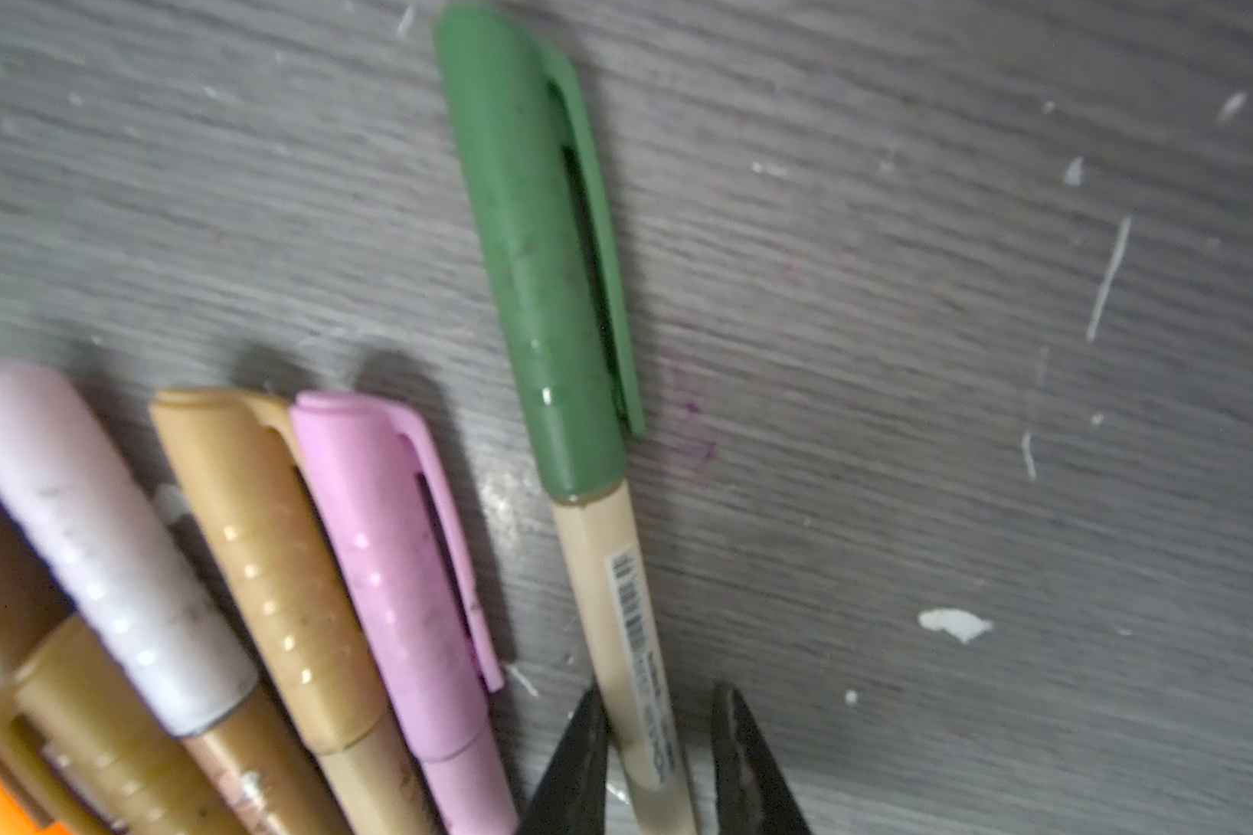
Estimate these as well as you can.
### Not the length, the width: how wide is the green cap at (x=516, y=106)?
1.8 cm

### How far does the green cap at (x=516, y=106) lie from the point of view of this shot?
6.3 cm

